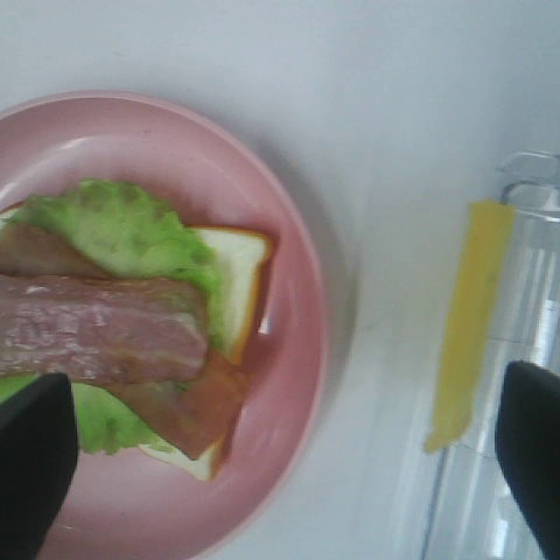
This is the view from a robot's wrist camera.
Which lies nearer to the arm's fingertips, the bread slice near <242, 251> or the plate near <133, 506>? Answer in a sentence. Given the bread slice near <242, 251> and the plate, the closer one to the gripper is the bread slice.
